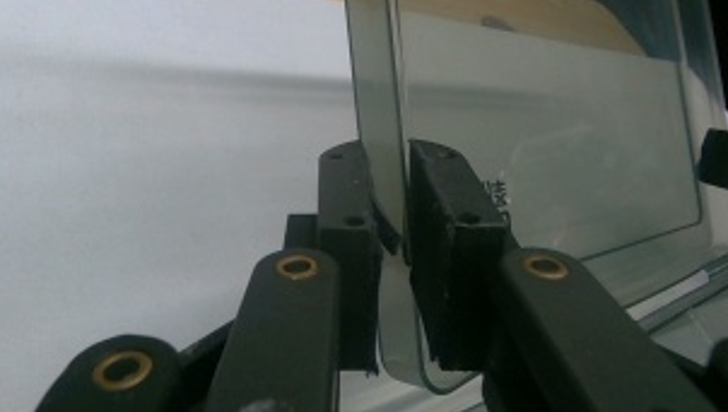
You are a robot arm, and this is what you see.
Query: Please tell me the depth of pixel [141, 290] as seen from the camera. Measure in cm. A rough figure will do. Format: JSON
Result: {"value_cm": 12}
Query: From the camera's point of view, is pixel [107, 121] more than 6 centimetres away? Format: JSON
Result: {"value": true}
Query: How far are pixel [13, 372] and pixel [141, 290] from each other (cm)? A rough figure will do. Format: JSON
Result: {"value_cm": 3}
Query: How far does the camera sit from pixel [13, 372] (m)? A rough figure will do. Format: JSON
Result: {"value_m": 0.09}
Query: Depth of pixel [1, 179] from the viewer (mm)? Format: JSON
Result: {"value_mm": 111}
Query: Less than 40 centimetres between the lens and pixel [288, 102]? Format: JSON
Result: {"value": true}
